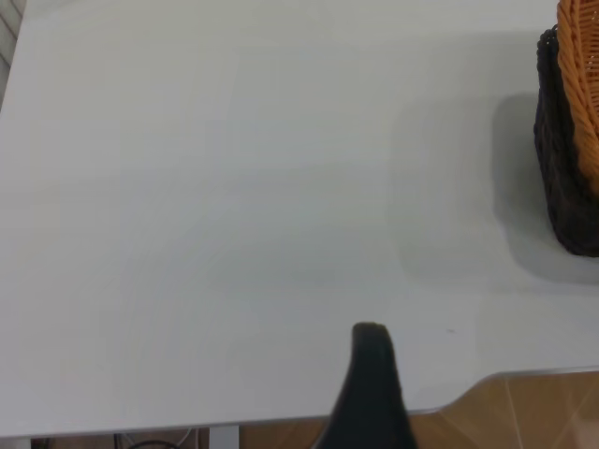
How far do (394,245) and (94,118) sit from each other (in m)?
0.328

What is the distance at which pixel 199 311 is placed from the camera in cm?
49.5

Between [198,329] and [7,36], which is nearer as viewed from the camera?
[198,329]

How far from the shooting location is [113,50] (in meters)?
0.627

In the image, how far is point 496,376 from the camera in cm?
46.8

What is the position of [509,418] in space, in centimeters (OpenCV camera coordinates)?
(45.4, 41.9, 129.1)

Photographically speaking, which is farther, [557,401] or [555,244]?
[557,401]

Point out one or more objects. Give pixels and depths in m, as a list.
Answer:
- wooden floor [523, 412]: 1.297 m
- baskets [565, 159]: 0.432 m

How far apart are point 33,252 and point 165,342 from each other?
6.04 inches

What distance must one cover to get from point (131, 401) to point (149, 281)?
10.3 centimetres

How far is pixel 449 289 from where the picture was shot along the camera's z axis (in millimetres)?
500

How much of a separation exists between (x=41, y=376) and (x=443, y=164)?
40.3cm

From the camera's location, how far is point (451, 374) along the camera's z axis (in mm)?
468

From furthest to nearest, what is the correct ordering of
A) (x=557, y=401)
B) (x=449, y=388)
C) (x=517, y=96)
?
(x=557, y=401)
(x=517, y=96)
(x=449, y=388)

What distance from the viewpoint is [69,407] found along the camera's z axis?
0.463 m

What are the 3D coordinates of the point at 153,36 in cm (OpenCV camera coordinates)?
(-16.7, -21.5, 63.5)

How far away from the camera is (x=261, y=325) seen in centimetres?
48.9

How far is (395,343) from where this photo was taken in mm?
480
